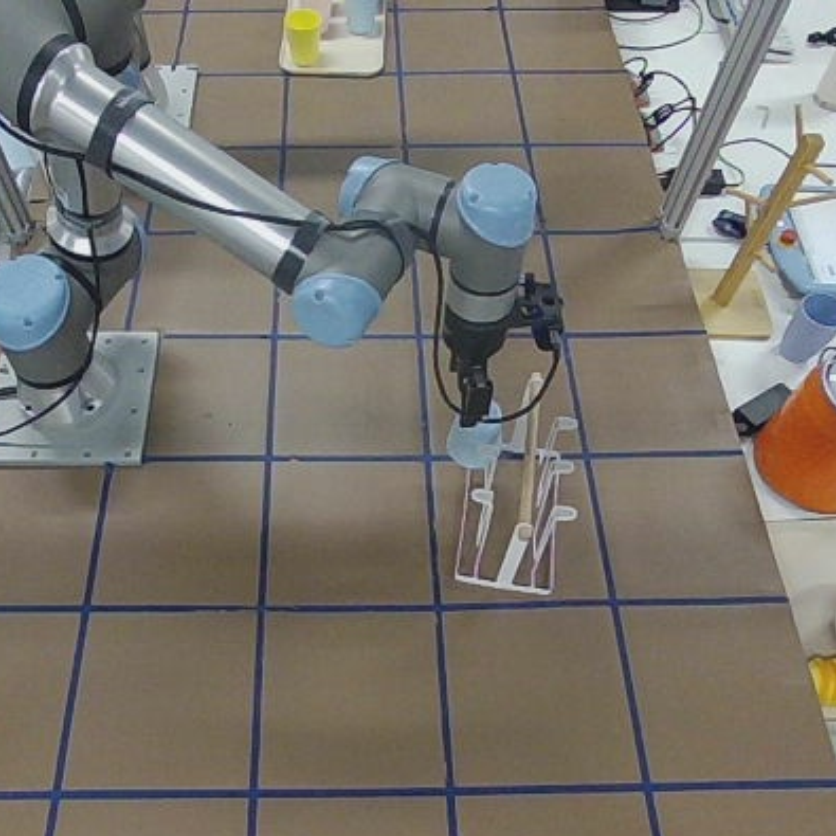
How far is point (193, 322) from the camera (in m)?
1.31
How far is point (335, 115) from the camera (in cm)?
158.5
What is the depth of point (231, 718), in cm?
98.9
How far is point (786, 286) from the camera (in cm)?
142.1
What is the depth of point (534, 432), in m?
1.00
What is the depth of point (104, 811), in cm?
93.5
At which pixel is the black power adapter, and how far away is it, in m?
(743, 420), 1.260 m
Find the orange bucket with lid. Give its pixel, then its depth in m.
(832, 432), 1.078 m
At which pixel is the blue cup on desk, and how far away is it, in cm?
(820, 316), 130.7 cm
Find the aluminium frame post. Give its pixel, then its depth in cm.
(752, 41), 110.0 cm
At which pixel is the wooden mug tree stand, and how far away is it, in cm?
(737, 288), 142.0 cm
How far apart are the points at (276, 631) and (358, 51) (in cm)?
132.3
